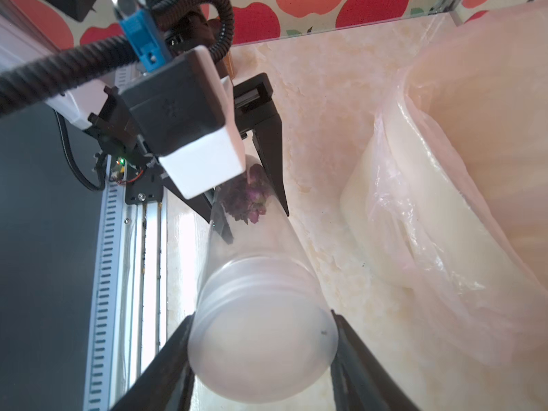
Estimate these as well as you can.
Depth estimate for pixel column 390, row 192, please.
roughly 20.1 centimetres
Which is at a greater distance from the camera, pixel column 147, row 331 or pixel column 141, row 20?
pixel column 147, row 331
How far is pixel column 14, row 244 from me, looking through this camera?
roughly 42.6 centimetres
